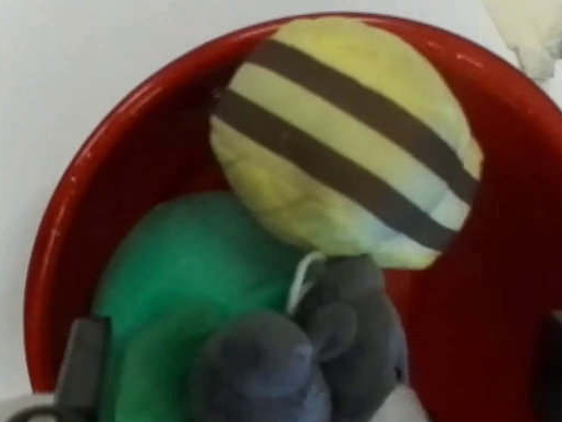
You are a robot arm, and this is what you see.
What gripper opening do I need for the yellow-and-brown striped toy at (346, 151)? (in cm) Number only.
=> 4.8
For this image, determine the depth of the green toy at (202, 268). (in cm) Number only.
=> 19.9
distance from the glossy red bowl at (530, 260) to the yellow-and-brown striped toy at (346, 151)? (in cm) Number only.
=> 10.1
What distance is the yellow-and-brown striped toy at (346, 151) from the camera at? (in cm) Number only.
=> 15.6
